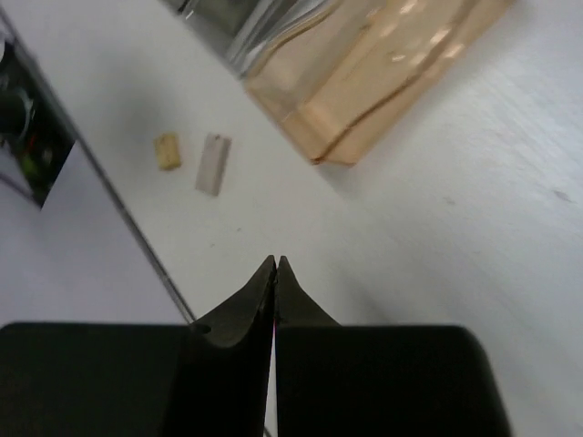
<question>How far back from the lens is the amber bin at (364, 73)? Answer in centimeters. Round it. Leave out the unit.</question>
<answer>26</answer>
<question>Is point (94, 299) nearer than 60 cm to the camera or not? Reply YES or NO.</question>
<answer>YES</answer>
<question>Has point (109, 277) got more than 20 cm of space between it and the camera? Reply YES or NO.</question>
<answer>YES</answer>
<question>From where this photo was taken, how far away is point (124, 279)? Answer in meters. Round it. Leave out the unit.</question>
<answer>0.40</answer>
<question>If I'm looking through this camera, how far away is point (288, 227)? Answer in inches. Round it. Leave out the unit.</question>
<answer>12</answer>
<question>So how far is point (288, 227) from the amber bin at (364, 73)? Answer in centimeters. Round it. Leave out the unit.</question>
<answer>13</answer>
